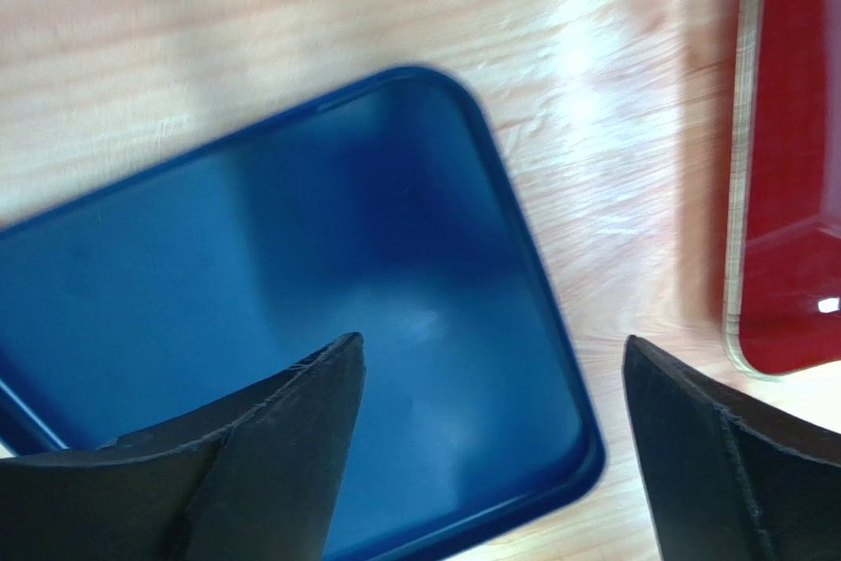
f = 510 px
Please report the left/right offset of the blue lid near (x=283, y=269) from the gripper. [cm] Something like 7.1 cm to the left.
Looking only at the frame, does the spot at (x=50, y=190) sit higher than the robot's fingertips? Yes.
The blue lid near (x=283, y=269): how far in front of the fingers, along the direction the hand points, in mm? Close to 32 mm.
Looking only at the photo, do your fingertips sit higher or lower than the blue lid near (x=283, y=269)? In the photo, the fingertips appear lower than the blue lid near (x=283, y=269).
